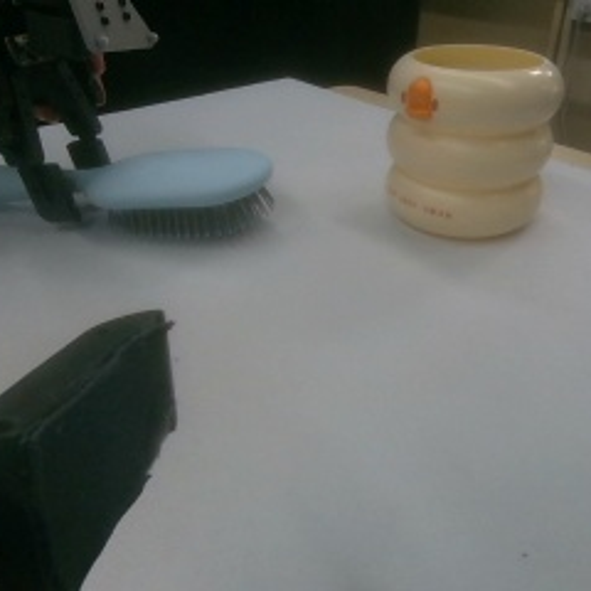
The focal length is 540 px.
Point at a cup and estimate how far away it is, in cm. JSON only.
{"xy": [474, 92], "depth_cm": 28.0}
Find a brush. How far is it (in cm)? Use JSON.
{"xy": [183, 193], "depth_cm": 32.0}
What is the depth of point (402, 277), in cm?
29.8
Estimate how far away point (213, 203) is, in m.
0.326
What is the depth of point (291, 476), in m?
0.191
